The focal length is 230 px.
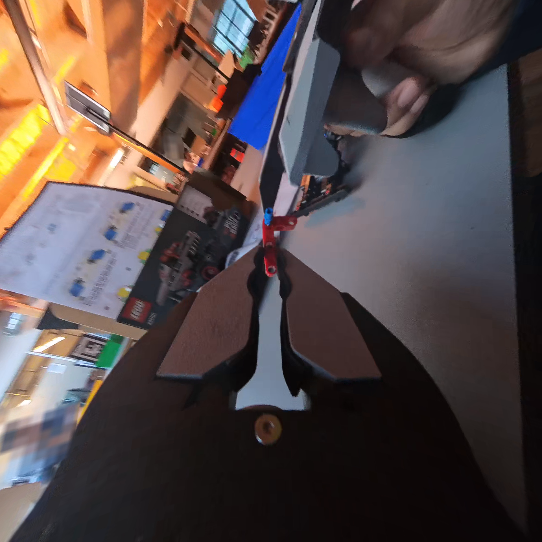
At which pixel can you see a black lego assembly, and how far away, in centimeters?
(322, 190), 24.1 centimeters

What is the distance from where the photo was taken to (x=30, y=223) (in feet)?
1.79

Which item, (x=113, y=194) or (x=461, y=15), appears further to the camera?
(x=113, y=194)

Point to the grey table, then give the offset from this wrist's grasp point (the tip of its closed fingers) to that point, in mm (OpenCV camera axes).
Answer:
(410, 264), offset (92, 10, -3)

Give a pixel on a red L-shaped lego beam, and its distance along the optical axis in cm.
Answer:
(271, 234), 15.1 cm

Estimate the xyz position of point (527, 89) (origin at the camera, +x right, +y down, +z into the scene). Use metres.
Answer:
(0.157, -0.111, 0.140)

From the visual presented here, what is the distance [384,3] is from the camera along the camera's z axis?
0.394 ft

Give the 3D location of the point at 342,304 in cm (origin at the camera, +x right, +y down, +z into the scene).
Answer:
(2.8, 1.3, 8.9)

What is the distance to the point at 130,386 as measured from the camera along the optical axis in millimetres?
62

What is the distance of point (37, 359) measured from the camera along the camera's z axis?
4654mm

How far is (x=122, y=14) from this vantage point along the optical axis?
3537mm

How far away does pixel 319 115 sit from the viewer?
112mm

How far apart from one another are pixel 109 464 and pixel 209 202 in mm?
431

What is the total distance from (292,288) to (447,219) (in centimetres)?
11.7

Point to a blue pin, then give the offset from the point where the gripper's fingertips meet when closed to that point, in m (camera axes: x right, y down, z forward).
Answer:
(268,215), offset (-0.002, -0.021, -0.005)

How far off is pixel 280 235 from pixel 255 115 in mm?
409

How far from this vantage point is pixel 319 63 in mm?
107

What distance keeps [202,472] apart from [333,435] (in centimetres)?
2.7

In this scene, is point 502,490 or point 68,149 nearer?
point 502,490

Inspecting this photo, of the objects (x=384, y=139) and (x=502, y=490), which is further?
(x=384, y=139)

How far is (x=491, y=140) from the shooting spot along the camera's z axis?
139mm
